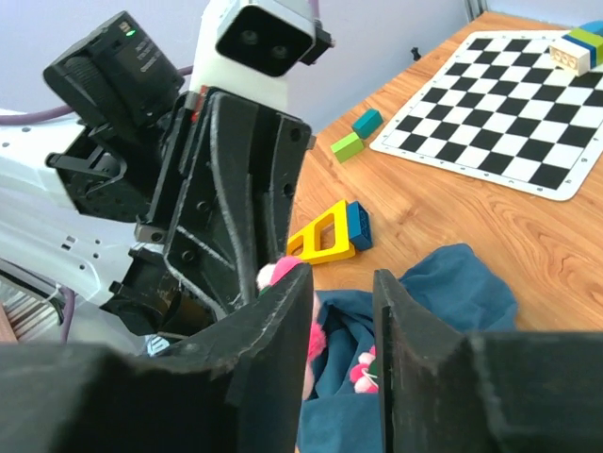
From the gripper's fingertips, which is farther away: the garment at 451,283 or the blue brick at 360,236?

blue brick

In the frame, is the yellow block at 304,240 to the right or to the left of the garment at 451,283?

left

